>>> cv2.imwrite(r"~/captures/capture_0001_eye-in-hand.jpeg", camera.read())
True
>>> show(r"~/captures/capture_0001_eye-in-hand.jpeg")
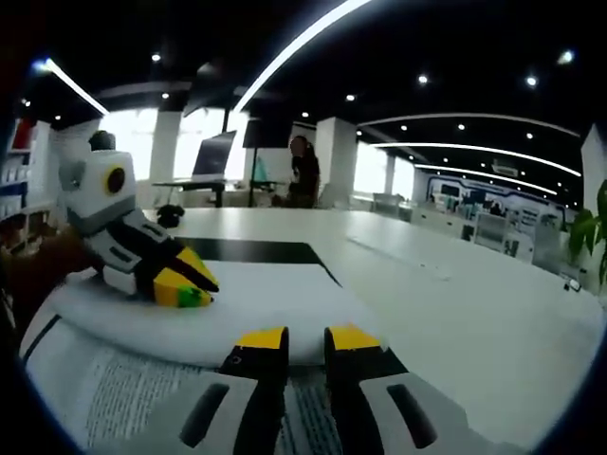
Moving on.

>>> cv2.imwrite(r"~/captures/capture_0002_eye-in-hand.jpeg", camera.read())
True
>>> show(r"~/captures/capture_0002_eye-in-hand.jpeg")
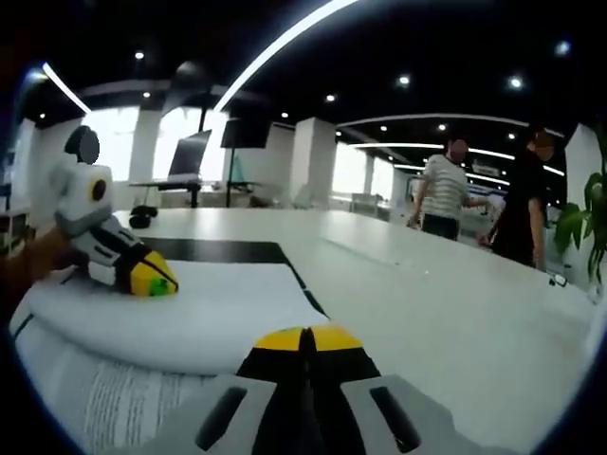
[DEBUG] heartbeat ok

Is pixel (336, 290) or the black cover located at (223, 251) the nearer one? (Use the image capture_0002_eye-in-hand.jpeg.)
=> Pixel (336, 290) sits closer.
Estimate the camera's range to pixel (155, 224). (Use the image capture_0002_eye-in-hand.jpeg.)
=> 41.8 centimeters.
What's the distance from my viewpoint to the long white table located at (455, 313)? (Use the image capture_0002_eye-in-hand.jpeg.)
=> Depth: 17.7 centimeters.
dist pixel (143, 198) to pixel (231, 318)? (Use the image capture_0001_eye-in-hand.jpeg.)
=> roughly 481.0 centimeters
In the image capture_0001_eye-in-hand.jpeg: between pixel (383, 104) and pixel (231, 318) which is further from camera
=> Pixel (383, 104) lies farther out.
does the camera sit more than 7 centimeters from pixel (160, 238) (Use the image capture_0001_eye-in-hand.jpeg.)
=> yes
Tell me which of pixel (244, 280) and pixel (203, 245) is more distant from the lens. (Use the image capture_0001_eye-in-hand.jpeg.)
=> That would be pixel (203, 245).
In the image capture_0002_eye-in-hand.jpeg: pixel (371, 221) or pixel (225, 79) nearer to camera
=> Going with pixel (371, 221).
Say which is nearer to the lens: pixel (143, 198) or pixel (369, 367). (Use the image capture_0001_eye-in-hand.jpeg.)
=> It's pixel (369, 367).
